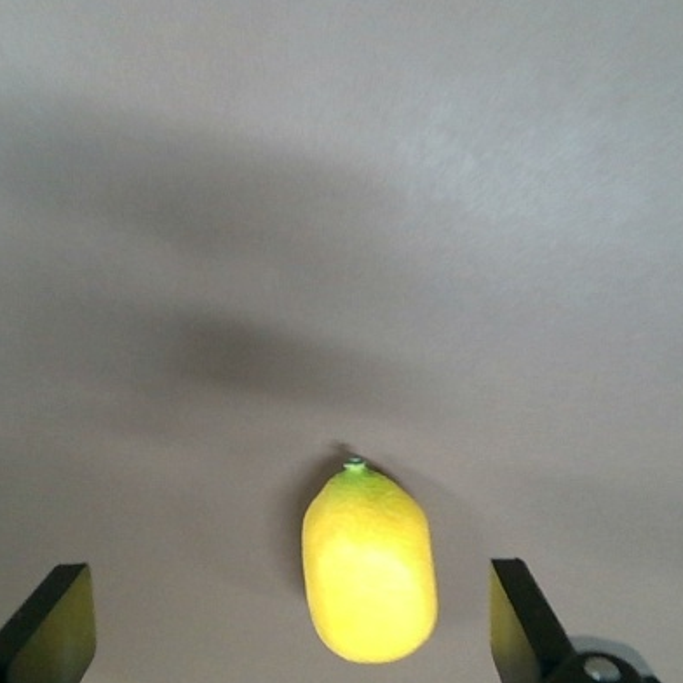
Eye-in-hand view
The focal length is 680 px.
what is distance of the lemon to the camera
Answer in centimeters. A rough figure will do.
27 centimeters
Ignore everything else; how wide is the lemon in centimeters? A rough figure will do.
6 centimeters
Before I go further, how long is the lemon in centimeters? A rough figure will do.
9 centimeters
